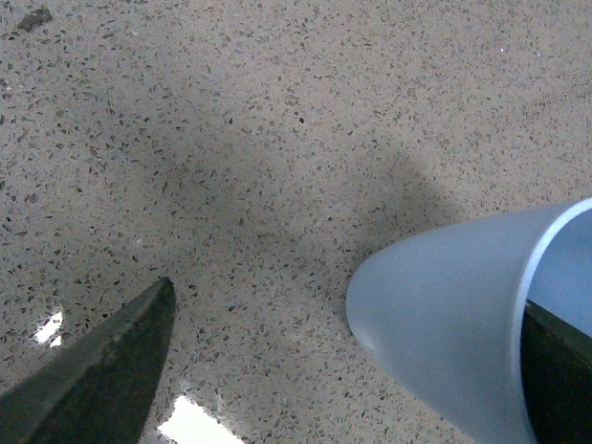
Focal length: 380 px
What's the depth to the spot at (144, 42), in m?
approx. 0.160 meters
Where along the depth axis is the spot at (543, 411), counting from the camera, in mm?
approx. 81 millimeters
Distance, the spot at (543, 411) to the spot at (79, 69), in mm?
approx. 184 millimeters
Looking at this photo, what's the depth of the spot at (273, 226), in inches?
approx. 6.7 inches
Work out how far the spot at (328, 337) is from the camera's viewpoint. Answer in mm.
approx. 176 millimeters
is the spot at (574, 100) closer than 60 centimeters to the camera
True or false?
true
